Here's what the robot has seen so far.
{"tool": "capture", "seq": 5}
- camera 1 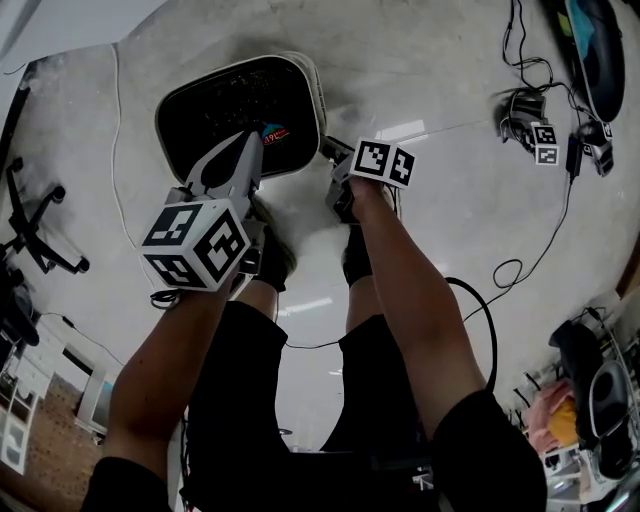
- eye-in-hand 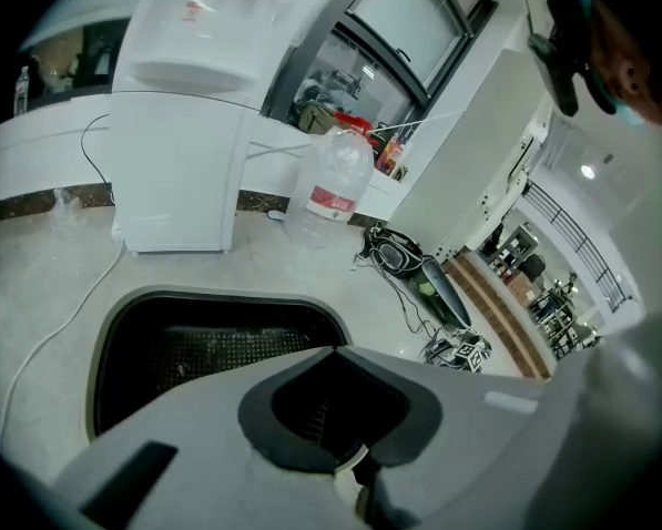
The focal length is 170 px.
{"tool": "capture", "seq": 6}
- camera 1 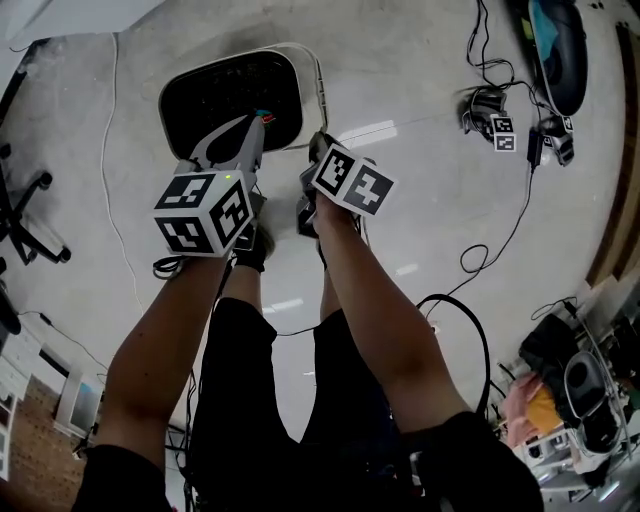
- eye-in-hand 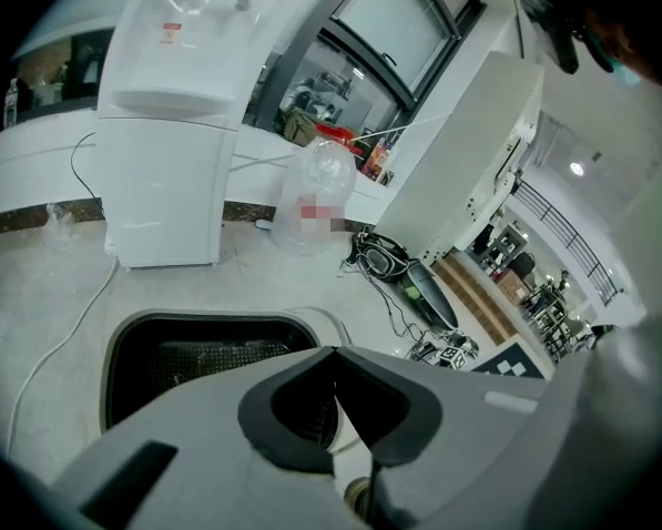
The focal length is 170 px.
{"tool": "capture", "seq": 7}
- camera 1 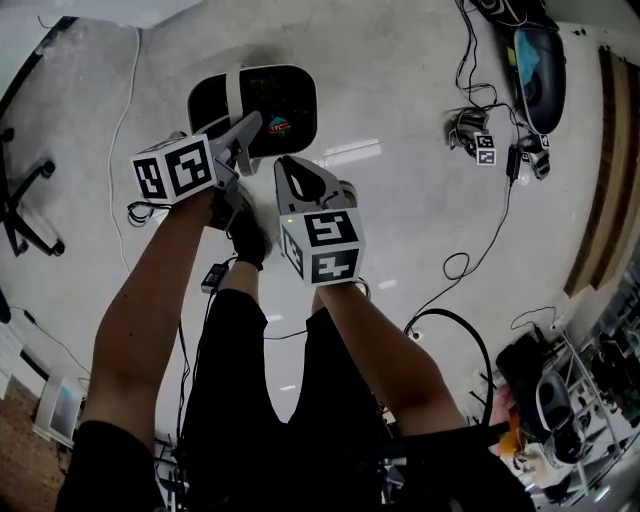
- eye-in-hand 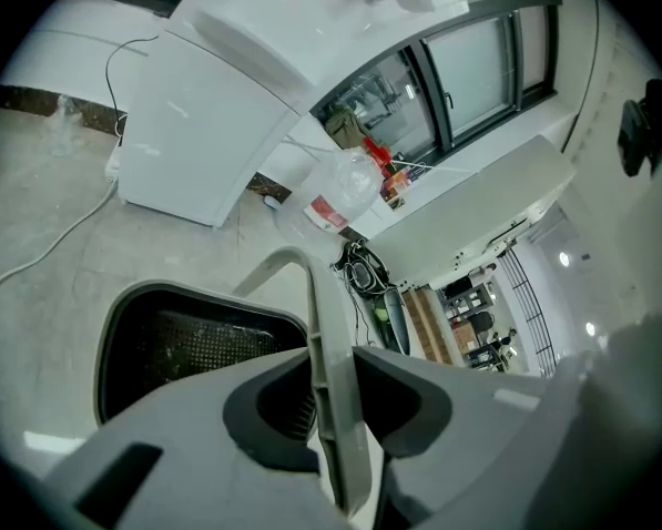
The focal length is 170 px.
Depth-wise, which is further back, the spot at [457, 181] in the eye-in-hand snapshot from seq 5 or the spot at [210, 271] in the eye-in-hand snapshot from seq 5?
The spot at [457, 181] in the eye-in-hand snapshot from seq 5.
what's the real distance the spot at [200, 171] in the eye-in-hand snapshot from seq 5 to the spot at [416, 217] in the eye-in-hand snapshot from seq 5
Approx. 1192 mm.
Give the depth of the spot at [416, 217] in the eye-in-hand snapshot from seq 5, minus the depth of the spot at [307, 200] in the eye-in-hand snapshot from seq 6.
518 mm.
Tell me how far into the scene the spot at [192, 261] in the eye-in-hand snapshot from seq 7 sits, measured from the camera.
Approx. 361 mm.
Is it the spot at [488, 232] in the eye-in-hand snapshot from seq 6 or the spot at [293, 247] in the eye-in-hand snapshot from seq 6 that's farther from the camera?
The spot at [488, 232] in the eye-in-hand snapshot from seq 6.
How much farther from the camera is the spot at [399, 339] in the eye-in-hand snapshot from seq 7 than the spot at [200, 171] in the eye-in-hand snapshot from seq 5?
734 mm.
